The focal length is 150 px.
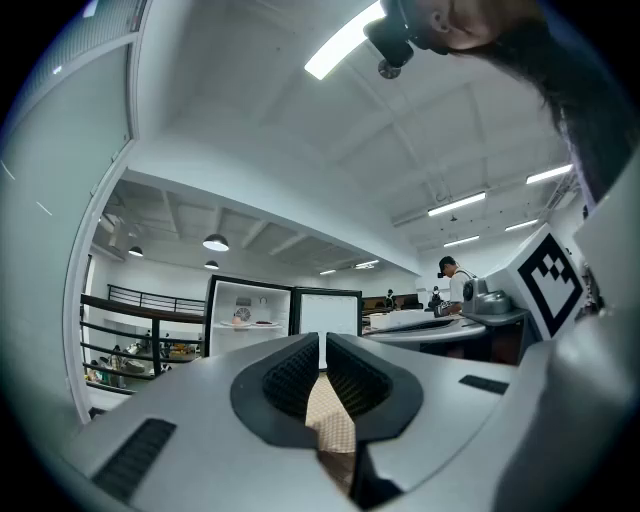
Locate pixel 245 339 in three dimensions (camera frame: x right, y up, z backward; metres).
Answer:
(-0.441, -0.473, -0.751)

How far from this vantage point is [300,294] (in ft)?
2.537

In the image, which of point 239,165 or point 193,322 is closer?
point 193,322

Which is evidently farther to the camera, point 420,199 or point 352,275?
point 352,275

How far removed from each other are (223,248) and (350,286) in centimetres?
433.5

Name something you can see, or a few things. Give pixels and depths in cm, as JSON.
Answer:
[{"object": "fridge", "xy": [251, 315], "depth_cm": 80.8}]

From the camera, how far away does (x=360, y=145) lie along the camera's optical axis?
7.657ft

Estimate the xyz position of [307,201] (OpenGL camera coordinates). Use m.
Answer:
(-0.219, 0.843, -2.174)

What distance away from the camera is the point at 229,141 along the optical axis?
1.493m

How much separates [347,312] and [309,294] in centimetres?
24.9

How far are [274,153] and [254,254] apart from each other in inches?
158.92

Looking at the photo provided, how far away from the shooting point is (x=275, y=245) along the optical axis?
4984mm

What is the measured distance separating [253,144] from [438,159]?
10.988ft

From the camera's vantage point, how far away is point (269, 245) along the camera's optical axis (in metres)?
4.979

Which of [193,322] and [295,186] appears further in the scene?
[295,186]

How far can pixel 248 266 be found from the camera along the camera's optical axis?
5052mm

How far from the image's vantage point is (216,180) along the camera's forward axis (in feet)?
4.321

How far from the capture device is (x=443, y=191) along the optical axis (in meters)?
2.923
